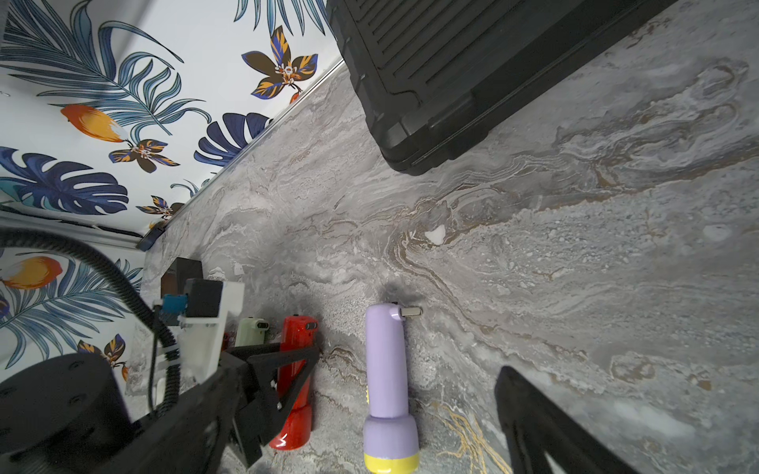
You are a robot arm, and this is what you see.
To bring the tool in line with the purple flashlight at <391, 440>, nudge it right.
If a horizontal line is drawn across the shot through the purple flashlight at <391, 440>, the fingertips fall above it.
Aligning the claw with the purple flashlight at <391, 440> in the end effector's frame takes 2 centimetres to the right and 15 centimetres down.
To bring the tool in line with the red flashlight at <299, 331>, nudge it left.
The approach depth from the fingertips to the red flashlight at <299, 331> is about 16 centimetres.
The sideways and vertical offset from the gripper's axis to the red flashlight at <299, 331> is 8 centimetres to the left and 14 centimetres down.
